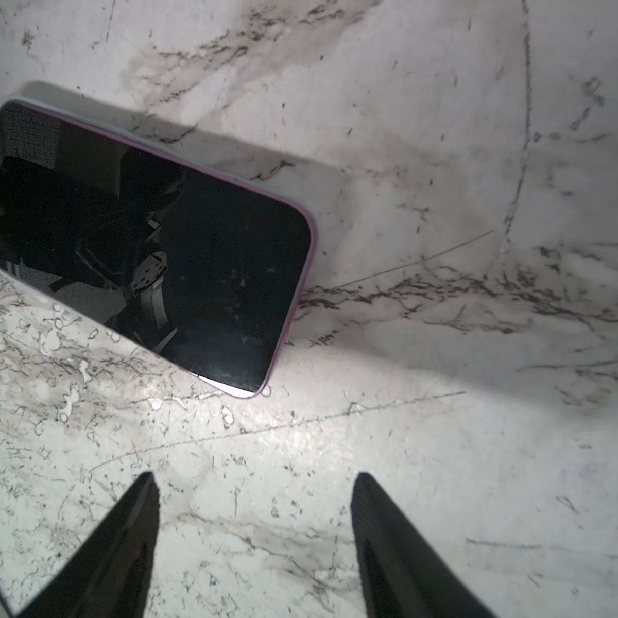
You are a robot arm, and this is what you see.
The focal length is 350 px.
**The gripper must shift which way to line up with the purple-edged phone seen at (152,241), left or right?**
left

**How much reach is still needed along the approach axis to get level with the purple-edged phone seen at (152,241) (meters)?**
0.068

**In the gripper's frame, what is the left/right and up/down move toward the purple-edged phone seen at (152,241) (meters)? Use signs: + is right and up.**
[-0.039, 0.045]

